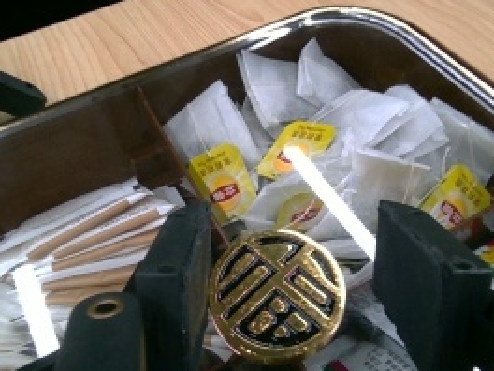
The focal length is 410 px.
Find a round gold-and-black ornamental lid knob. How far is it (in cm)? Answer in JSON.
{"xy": [259, 267], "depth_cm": 8.4}
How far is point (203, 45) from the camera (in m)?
0.292
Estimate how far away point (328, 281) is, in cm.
8.1
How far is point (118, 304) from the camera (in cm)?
6.7
